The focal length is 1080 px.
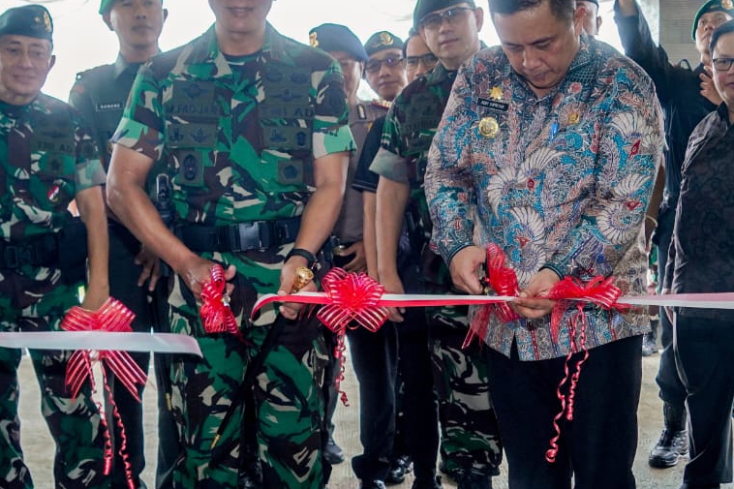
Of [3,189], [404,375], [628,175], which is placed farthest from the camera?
[404,375]

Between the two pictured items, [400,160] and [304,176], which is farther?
[400,160]

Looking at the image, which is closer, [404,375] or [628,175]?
[628,175]

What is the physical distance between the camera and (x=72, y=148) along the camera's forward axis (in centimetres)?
301

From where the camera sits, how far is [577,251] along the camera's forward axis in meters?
2.38

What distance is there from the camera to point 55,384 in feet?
9.64

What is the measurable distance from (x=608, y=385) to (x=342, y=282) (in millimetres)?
639

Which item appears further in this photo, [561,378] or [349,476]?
[349,476]

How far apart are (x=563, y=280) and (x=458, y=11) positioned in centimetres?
139

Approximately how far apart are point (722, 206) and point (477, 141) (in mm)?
1299

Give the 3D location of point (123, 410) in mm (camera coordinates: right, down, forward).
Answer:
(-760, 516, 3297)

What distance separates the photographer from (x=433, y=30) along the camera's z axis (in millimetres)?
3485

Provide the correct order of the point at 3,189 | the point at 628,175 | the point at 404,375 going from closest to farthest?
the point at 628,175, the point at 3,189, the point at 404,375

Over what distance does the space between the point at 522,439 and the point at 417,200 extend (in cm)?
107

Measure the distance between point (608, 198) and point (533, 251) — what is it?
20 cm

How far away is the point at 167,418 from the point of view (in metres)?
3.26

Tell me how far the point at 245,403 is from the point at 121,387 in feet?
3.16

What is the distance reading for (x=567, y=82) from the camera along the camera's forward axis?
8.04 feet

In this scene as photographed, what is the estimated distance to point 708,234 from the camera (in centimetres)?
353

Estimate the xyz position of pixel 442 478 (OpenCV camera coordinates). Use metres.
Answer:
(0.28, 0.88, 4.04)

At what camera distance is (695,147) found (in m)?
3.66

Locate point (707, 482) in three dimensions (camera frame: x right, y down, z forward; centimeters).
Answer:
(113, 80, 363)

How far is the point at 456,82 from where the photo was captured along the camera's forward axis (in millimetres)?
2579
